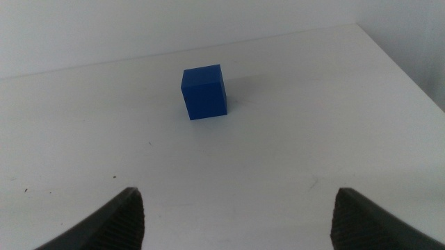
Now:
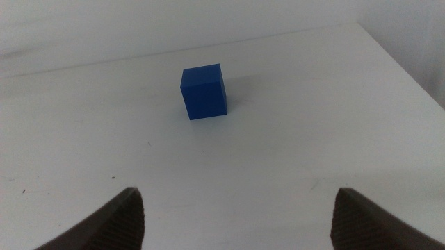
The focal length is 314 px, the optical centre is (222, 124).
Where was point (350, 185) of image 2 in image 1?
[351, 185]
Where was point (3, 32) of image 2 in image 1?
[3, 32]
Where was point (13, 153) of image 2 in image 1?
[14, 153]
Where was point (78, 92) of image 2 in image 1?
[79, 92]
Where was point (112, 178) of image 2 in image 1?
[113, 177]
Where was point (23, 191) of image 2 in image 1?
[25, 190]
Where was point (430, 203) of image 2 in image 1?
[428, 202]
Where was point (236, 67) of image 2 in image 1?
[236, 67]
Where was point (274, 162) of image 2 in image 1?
[274, 162]
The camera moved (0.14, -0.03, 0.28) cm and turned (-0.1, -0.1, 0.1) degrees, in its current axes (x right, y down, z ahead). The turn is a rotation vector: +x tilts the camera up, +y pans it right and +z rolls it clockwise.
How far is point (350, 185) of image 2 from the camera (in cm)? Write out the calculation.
Match in image 1: (351, 185)
Lens distortion: small
Without the rotation = (351, 185) rotated by (0.1, 0.1, -0.1) degrees = (352, 184)
Shift in x = 352 - 350 = 2 px, too small to triangulate
Depth by eye ≈ 28.6 cm
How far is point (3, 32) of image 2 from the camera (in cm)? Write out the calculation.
Match in image 1: (3, 32)
Lens distortion: small
Without the rotation = (3, 32) rotated by (0.1, 0.1, -0.1) degrees = (4, 32)
Shift in x = 4 - 3 = 1 px, too small to triangulate
Depth by eye ≈ 63.4 cm
